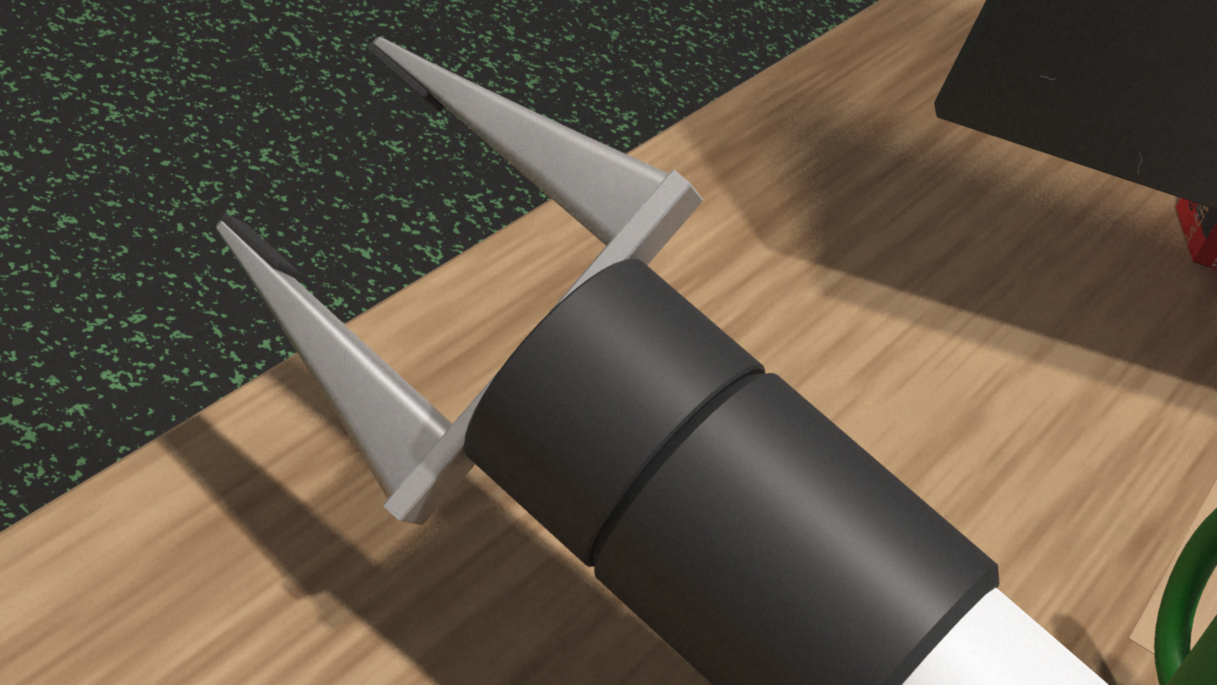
Question: Which has the larger distance to the camera, the surface at (982, 129) or the surface at (196, 306)?
Answer: The surface at (196, 306)

Question: What's the z-distance of the surface at (424, 282) from the camera?
Answer: Around 67.4 cm

Question: What is the Euclidean distance between the surface at (141, 361) and the surface at (424, 282)?
Answer: Around 130.2 cm

Question: Which object lies further away from the lens, the surface at (264, 402) or the surface at (699, 606)?
Answer: The surface at (264, 402)

Question: What is the distance between the surface at (168, 488) and the surface at (982, 129), measured point to point?
Answer: Around 27.4 cm

Question: the depth at the surface at (168, 488)?
Answer: Around 56.7 cm

Question: How far does the camera sit from the surface at (141, 361)?
Answer: Around 192.7 cm

